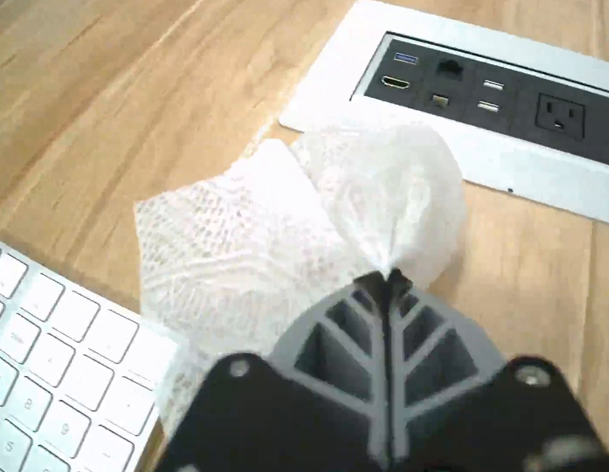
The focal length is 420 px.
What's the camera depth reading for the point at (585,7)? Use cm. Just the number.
23.9
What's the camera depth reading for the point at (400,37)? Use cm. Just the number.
23.8
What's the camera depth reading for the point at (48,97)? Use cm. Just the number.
24.1
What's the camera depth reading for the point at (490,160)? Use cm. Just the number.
19.1
